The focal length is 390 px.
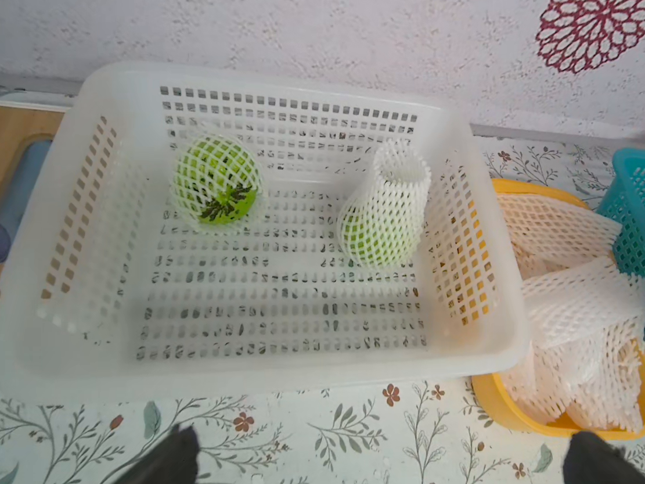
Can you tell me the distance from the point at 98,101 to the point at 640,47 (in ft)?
2.067

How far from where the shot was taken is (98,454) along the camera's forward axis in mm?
318

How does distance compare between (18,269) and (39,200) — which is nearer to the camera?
(18,269)

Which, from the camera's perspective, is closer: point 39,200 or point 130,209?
point 39,200

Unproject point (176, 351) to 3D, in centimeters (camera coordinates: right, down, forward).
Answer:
(-11.7, 8.4, 35.3)

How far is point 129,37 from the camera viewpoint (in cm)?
47.5

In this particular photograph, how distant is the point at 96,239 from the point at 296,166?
19.0 cm

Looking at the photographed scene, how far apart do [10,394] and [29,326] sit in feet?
0.130

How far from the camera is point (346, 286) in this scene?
0.393 metres

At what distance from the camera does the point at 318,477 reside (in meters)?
0.317

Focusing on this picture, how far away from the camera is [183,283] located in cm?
38.1

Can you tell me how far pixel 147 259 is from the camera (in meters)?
0.388

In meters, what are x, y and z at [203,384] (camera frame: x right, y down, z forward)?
(-0.066, 0.078, 0.245)

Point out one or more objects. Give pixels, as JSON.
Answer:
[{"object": "white basket", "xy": [248, 372]}]

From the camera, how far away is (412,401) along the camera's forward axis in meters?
0.346

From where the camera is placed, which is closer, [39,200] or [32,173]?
[39,200]

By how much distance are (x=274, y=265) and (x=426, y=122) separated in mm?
207

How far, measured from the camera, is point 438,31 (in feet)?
1.481
